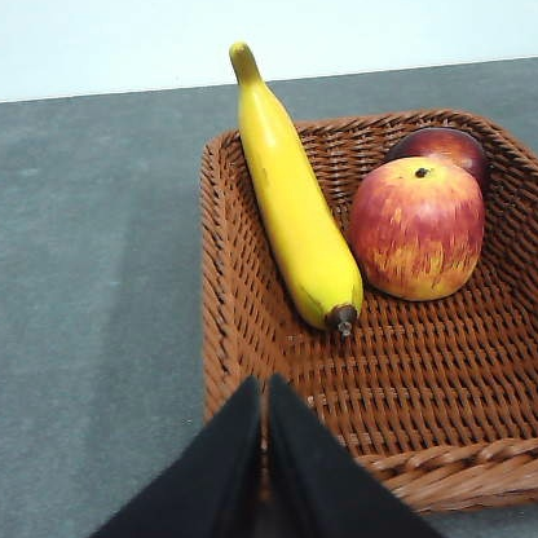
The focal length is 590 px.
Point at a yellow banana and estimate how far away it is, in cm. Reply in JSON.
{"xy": [292, 207], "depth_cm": 32.3}
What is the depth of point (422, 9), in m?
0.682
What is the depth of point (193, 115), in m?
0.630
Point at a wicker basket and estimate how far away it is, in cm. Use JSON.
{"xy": [514, 459], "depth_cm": 18.0}
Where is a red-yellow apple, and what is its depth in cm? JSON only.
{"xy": [418, 228], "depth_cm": 28.9}
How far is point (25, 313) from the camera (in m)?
0.350
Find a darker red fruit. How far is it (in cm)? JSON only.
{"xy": [439, 142], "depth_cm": 34.5}
